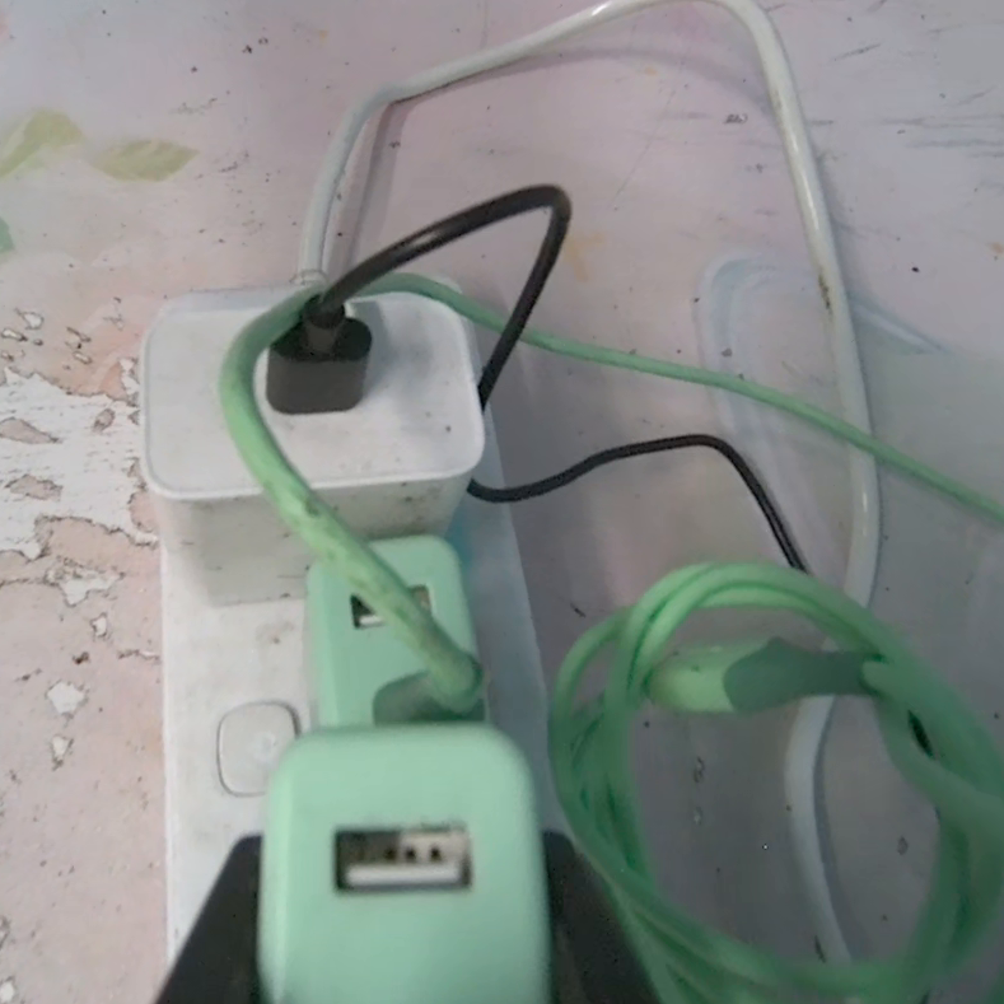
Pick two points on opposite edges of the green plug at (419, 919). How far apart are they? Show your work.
Actual span: about 2.5 cm
Opposite edges: (260, 919), (547, 919)
Apparent span = 547 - 260 = 287 px
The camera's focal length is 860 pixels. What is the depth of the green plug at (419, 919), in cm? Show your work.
Distance from the camera = focal length * actual span / apparent span = 860 * 2.5 / 287 = 7.5 cm
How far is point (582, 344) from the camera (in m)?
0.250
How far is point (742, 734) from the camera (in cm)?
20.6
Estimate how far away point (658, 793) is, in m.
0.199
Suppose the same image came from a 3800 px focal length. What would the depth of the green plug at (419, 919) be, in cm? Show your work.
Distance from the camera = focal length * actual span / apparent span = 3800 * 2.5 / 287 = 33.1 cm
